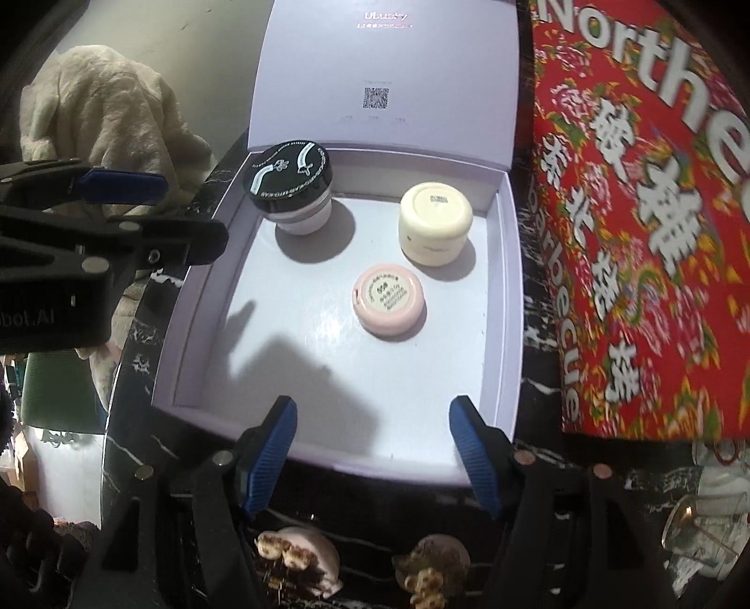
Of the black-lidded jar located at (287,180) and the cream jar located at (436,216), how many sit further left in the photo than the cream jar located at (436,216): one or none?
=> one
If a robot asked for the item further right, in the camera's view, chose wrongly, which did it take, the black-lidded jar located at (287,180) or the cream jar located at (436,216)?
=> the black-lidded jar
